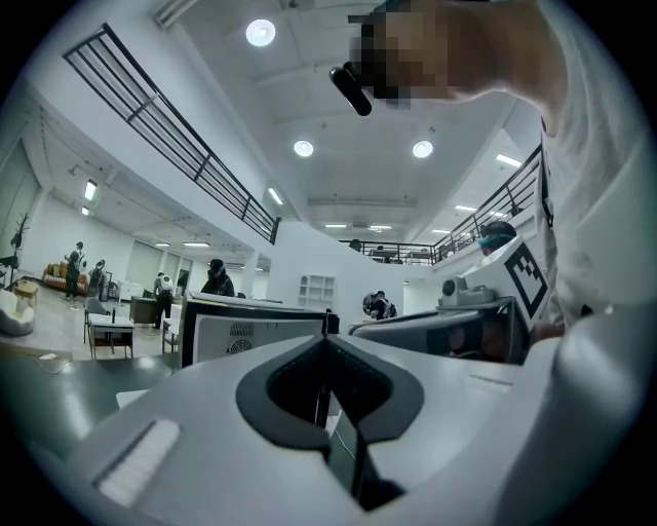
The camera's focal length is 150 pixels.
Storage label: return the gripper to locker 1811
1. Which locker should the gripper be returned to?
Locker 1811
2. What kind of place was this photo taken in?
It was taken in a large, open indoor room with white walls and desks.
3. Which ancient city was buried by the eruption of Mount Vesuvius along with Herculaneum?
Pompeii was buried by the eruption in 79 AD.
4. Where along the depth axis is the spot at (x=257, y=334), counting from the camera, in feet?
1.7 ft
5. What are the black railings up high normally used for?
They keep people from falling off the edge of a raised floor.
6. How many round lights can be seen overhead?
There are three round lights overhead.
